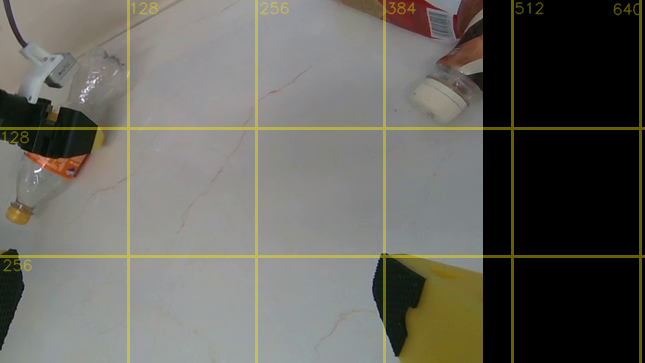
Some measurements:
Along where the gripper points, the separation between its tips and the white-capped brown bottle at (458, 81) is one hundred sixty-five millimetres.
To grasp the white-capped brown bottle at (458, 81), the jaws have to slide right.
